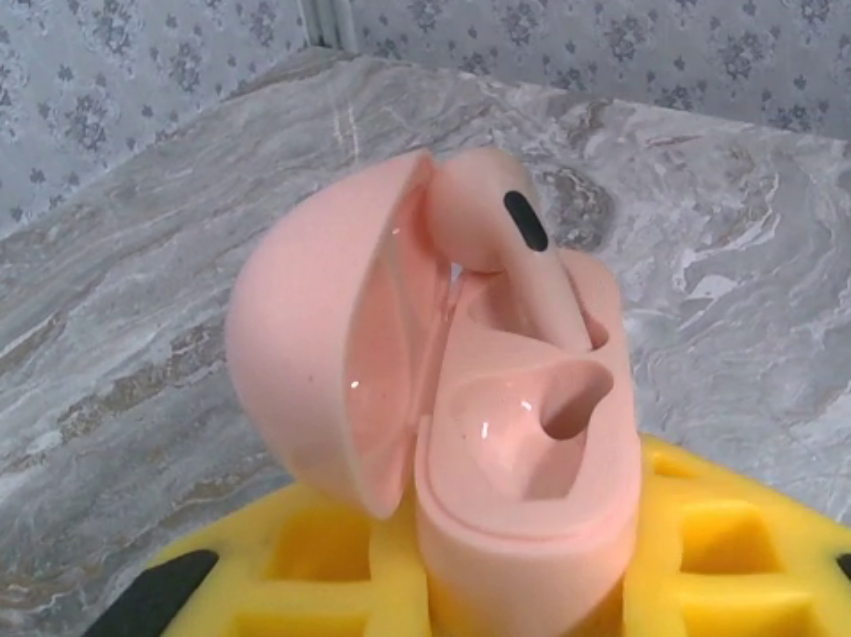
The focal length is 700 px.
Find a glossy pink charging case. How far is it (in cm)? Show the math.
Position in the image: (384, 373)
Endpoints: (291, 212), (631, 556)
Span in pixels = √((631 - 291)² + (556 - 212)²) = 484 px
Physical span ≈ 4.4 cm
Distance = focal length · physical span / span in pixels = 700 · 4.4 / 484 = 6.4 cm
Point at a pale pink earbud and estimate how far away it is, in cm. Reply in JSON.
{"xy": [482, 222], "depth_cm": 8.1}
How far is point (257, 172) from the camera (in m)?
0.590
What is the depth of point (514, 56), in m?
0.776
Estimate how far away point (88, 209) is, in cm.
55.4
